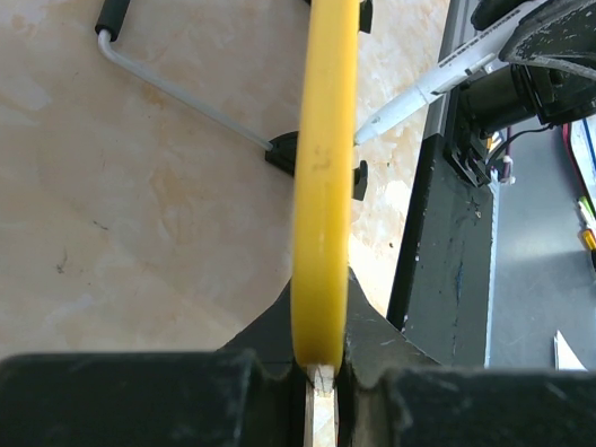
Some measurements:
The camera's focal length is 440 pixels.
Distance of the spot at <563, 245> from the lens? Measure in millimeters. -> approximately 635 mm
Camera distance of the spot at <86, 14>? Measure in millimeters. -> approximately 208 mm
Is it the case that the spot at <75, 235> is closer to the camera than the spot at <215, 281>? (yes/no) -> yes
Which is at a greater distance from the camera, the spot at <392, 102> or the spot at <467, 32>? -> the spot at <467, 32>
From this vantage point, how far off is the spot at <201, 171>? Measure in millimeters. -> approximately 232 mm
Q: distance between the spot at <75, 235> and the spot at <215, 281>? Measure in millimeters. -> approximately 68 mm
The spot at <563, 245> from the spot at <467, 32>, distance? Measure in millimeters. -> approximately 341 mm
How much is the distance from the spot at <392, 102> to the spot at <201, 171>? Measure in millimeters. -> approximately 113 mm
